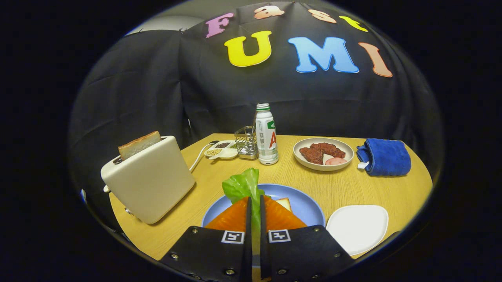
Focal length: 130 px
> How much is the width of the white bottle at (265, 123) (cm)? No need to be exact. Number only.
5
